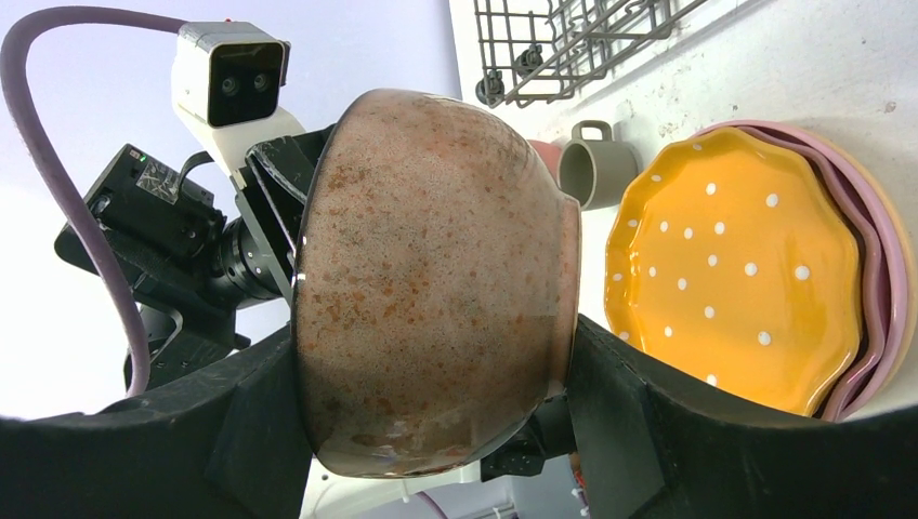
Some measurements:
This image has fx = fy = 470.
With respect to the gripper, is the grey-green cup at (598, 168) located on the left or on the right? Right.
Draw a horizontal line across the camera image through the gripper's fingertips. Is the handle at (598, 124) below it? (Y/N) N.
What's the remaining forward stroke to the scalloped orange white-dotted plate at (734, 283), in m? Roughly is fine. 0.09 m.
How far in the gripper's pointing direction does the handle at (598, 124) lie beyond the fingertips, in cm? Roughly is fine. 30 cm.
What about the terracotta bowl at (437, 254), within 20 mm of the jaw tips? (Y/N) N.
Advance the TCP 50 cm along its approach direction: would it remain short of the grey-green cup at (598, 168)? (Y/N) N.
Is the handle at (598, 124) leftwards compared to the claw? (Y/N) N.
